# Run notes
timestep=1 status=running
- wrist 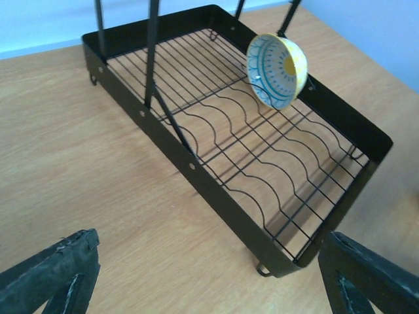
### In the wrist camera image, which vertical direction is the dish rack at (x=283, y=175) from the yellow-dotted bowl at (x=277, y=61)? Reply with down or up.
down

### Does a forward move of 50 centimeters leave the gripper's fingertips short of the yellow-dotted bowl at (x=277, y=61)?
no

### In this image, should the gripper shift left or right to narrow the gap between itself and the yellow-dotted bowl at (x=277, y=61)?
right

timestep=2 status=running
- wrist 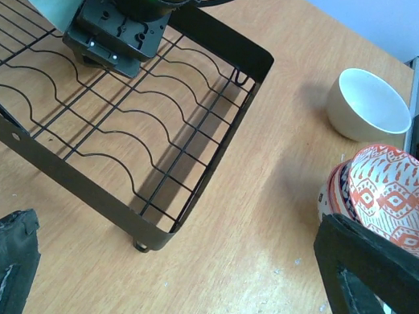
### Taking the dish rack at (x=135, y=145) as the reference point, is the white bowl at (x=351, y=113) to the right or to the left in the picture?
right

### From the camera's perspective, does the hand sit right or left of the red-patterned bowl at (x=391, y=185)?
left

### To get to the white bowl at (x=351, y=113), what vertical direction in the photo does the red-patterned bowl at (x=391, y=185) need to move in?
up

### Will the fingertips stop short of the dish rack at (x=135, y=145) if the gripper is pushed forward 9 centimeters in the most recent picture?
yes

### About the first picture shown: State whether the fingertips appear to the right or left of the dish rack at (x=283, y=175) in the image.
left

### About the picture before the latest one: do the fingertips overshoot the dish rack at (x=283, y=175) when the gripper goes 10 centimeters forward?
no

